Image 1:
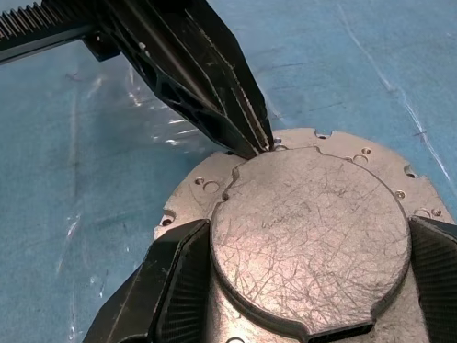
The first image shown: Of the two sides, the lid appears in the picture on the right.
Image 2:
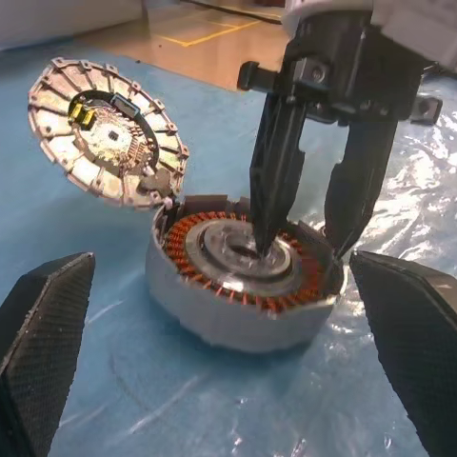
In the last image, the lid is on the left.
